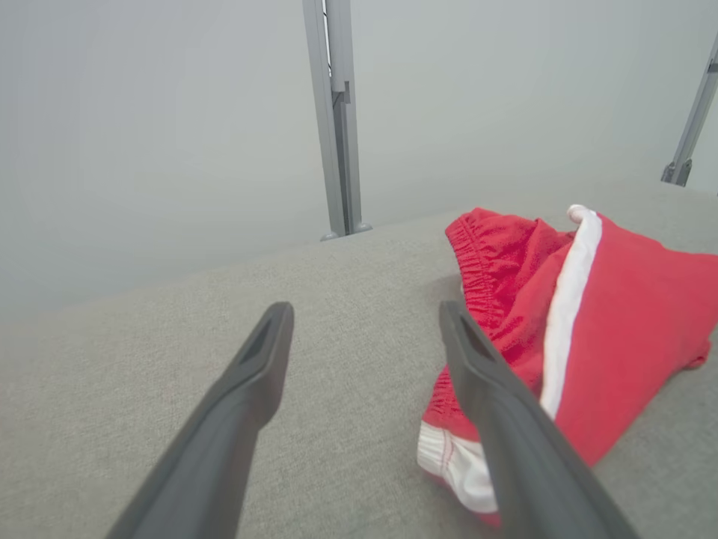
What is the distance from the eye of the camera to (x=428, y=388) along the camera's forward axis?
22.1 centimetres

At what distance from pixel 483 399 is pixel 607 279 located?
0.193m

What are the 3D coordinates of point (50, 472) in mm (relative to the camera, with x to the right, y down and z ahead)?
(-166, 110, 198)

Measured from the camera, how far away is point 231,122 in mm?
576

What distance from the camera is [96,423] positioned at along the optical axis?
0.223 m

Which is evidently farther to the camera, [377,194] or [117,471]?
[377,194]

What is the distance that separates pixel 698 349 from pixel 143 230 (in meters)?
0.691

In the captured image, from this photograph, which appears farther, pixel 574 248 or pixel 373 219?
pixel 373 219

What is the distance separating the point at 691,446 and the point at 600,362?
7.1 centimetres

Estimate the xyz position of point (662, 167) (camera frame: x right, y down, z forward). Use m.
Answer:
(0.839, -0.283, 0.963)

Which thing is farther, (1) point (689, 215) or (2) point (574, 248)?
(1) point (689, 215)

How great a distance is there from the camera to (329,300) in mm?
308

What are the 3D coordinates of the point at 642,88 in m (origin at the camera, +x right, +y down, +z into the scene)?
(0.662, -0.423, 0.807)

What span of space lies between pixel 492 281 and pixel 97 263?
0.632 m

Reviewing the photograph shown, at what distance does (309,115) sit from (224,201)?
0.204 m

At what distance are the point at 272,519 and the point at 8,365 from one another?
260 millimetres

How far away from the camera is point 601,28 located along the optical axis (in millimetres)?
702

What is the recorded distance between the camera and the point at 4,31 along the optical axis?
42.7 centimetres

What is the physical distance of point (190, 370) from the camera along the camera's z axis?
0.830 feet

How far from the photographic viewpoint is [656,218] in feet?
1.316

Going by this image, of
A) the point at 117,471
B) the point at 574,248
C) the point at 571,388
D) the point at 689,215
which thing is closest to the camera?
the point at 571,388

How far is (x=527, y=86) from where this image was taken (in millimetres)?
719

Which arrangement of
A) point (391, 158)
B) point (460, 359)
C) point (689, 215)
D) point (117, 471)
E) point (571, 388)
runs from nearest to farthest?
1. point (460, 359)
2. point (571, 388)
3. point (117, 471)
4. point (689, 215)
5. point (391, 158)
